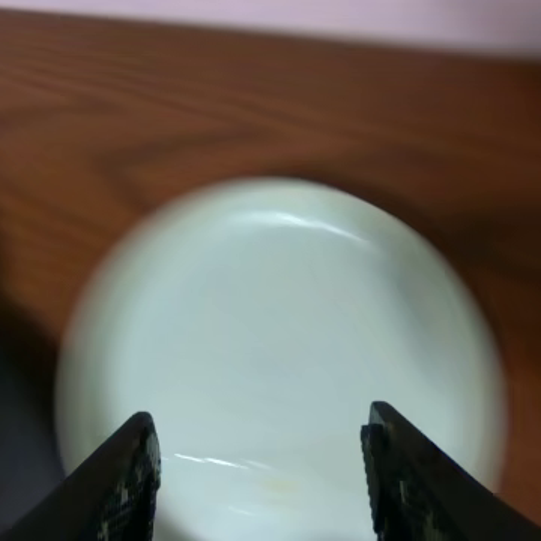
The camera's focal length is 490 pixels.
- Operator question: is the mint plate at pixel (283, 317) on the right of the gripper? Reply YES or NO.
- YES
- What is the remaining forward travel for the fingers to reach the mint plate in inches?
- 5.3 inches
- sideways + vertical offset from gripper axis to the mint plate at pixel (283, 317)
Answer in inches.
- right 0.6 inches / down 1.9 inches
